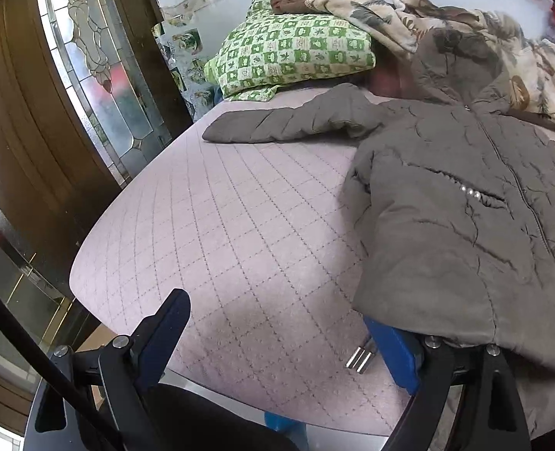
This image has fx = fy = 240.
Give me the range from the camera to point <453, 72>. Use centimetres.
=> 36.8
Give me the range from the camera to point <382, 111>. Use centimetres.
=> 34.5
Give me the range from the camera to point <288, 292>. Use centimetres.
=> 20.6
Give me the range from the camera to point <317, 285>. Use centimetres.
=> 20.4
